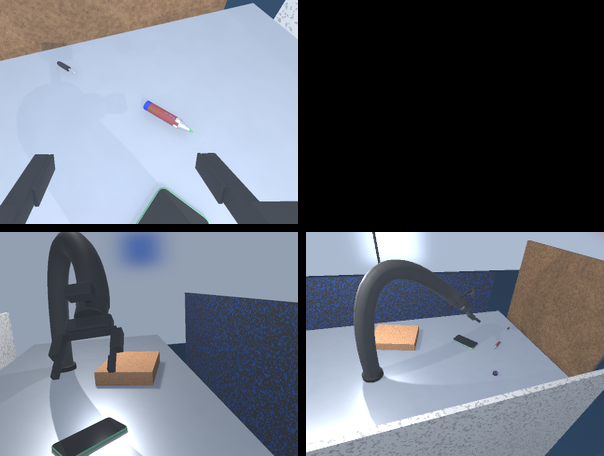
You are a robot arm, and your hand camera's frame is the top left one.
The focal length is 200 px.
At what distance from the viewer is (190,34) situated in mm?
451

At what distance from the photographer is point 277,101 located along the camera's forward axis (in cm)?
36.5

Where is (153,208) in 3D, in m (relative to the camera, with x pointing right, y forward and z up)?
(0.002, 0.256, -0.120)

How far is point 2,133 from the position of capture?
30.0 centimetres

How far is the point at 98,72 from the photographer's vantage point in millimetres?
380

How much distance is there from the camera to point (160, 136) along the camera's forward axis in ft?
1.038

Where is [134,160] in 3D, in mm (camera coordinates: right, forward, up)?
(-25, 294, -70)

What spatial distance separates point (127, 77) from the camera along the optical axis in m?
0.378

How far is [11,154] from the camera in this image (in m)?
0.283

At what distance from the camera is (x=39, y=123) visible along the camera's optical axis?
0.314m

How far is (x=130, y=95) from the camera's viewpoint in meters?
0.355
